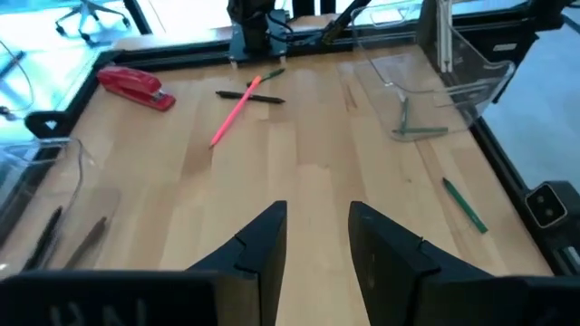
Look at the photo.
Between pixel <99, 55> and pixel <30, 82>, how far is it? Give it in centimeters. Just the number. 239.3
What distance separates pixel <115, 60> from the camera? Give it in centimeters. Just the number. 68.1
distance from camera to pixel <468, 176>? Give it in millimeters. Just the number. 425
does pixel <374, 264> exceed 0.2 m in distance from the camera no
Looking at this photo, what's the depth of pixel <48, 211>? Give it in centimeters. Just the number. 44.9
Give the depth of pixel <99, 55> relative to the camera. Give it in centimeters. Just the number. 69.0
